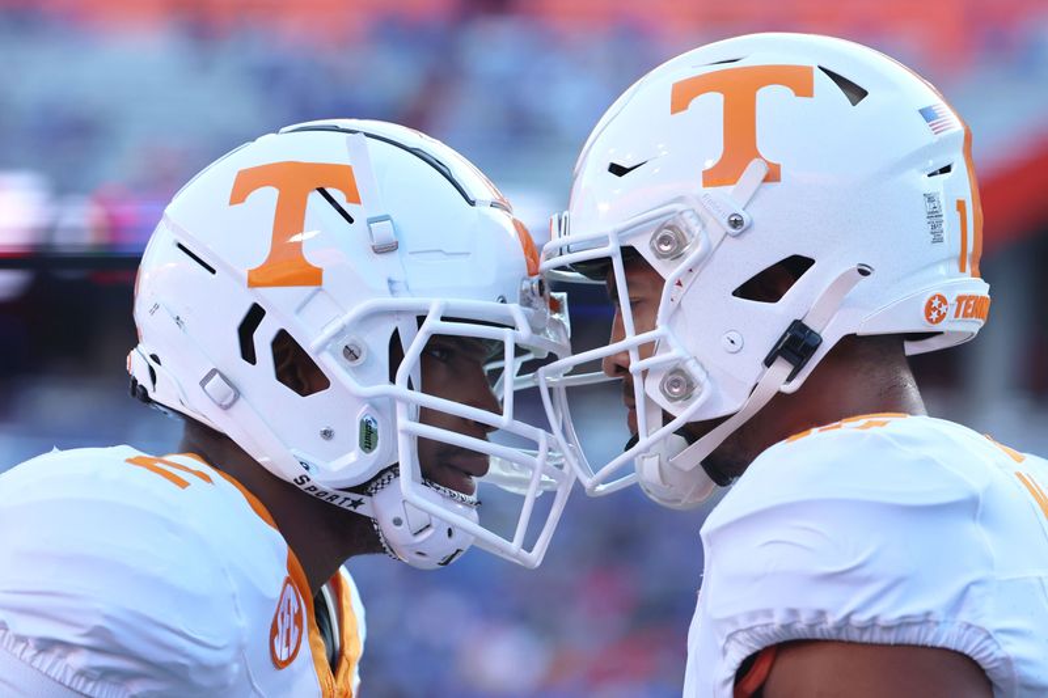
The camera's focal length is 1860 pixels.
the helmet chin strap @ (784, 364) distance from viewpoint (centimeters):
128.2
